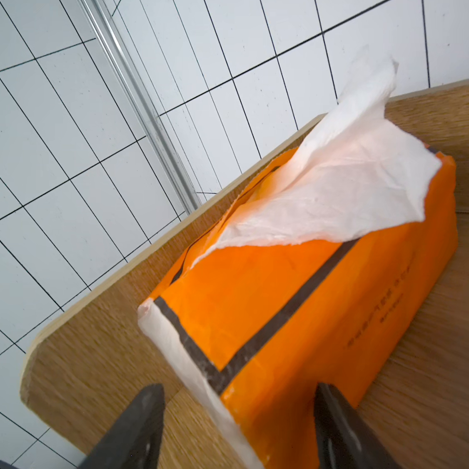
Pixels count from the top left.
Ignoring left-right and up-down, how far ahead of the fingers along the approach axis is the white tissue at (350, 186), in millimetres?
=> approx. 46 mm
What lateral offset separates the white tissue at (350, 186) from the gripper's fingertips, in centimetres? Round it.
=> right by 4 cm
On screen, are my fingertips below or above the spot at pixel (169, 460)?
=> above
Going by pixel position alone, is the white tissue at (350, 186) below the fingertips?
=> no
